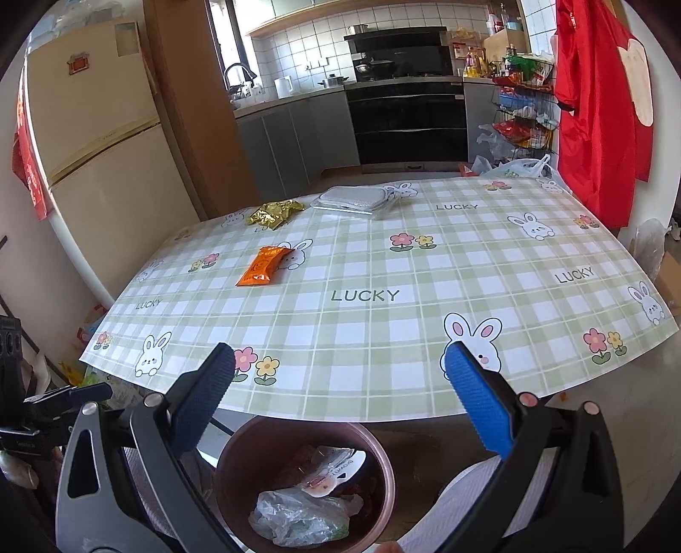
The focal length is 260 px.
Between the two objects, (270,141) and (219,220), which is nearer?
(219,220)

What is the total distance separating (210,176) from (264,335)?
2.702 feet

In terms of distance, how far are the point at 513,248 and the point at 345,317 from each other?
301 mm

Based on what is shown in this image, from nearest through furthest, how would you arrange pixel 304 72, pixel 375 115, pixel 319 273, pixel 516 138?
pixel 319 273 < pixel 516 138 < pixel 375 115 < pixel 304 72

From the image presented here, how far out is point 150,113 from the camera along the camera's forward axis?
0.594 m

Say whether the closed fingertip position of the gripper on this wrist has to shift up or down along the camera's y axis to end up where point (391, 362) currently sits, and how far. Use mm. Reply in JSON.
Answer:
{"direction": "down", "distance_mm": 63}

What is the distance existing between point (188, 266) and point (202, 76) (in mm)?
807

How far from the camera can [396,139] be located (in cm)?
188.6

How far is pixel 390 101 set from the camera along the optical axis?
65.89 inches

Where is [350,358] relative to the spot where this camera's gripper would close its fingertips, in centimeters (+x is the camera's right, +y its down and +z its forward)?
(1.0, 6.2, 15.8)

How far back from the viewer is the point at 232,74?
1.635 m

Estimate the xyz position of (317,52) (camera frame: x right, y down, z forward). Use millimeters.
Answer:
(-230, -2166, 1904)

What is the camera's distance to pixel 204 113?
0.784 metres

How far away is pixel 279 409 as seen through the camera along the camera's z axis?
0.824 feet

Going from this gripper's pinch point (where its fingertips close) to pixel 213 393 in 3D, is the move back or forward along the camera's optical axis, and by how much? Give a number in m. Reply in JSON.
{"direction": "back", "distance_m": 0.042}

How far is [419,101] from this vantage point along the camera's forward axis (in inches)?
63.53

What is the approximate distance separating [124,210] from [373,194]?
0.739 meters

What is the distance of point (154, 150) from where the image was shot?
25.82 inches

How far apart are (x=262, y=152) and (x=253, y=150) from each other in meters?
0.088

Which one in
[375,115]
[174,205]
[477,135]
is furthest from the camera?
[375,115]

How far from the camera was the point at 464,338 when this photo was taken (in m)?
0.273

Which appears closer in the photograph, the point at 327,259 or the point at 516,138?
the point at 327,259

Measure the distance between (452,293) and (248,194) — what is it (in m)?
1.049

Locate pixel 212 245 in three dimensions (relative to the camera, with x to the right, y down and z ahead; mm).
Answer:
(-320, -67, 596)

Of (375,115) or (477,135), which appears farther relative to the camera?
(375,115)

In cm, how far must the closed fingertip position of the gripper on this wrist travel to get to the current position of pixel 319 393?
16.2

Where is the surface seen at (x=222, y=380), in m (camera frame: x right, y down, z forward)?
(-0.050, 0.046, 0.096)
